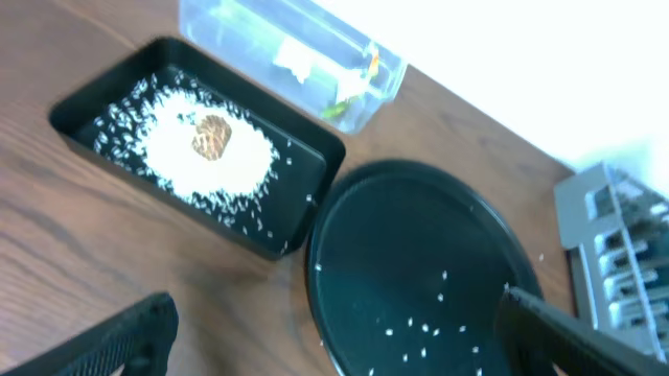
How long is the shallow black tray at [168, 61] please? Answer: ~0.274 m
